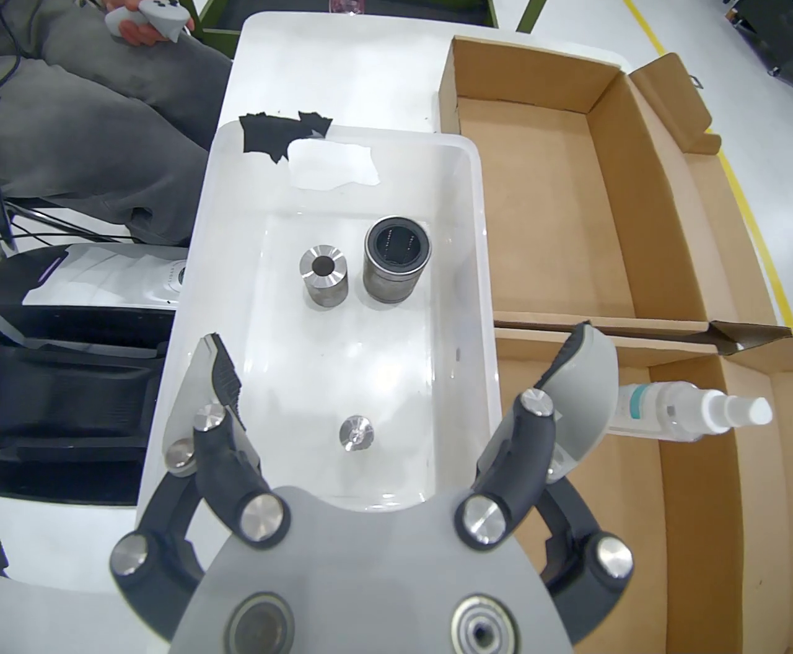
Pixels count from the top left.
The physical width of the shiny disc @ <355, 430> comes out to 2.5 centimetres.
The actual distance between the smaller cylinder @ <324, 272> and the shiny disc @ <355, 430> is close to 12.8 centimetres.
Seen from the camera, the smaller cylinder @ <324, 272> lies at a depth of 24.9 centimetres.
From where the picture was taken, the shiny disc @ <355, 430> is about 20.9 centimetres away.
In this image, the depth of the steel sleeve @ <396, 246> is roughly 25.0 centimetres.
